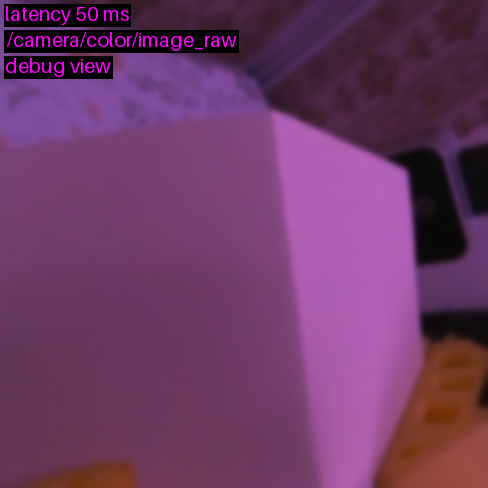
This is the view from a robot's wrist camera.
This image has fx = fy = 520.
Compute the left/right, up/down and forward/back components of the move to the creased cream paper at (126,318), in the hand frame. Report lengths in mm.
33 millimetres to the left, 31 millimetres up, 5 millimetres forward
